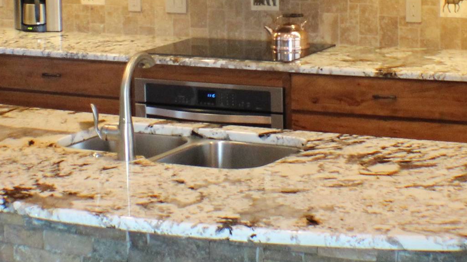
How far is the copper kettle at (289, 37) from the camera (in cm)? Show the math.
Edges: (286, 13), (286, 62)
Real size ≈ 22.3 cm
Apparent size = 62 - 13 = 49 px
Focal length ≈ 1060 px
Depth = focal length * real size / apparent size = 1060 * 22.3 / 49 = 482.4 cm
